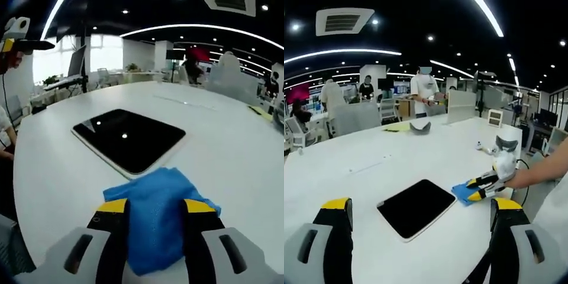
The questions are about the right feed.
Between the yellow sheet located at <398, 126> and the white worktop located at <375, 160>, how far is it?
61.1 centimetres.
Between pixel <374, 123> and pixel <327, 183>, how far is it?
90.3 centimetres.
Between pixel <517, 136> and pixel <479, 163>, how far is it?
87.7 centimetres.
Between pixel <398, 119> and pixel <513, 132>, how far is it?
296.2 centimetres.
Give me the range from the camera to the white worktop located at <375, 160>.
61.3 centimetres.
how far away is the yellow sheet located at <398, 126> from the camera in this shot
117.6 centimetres.
